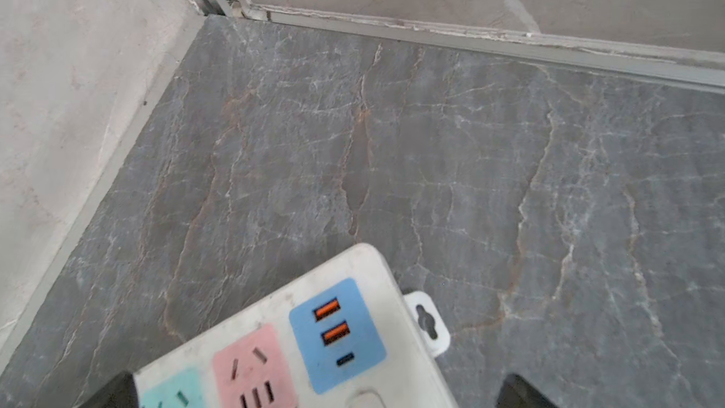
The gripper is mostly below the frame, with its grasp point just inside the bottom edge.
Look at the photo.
[INFO] end effector to the white power strip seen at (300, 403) axial: 4 centimeters
[INFO] the white power strip left-right relation to gripper: Left
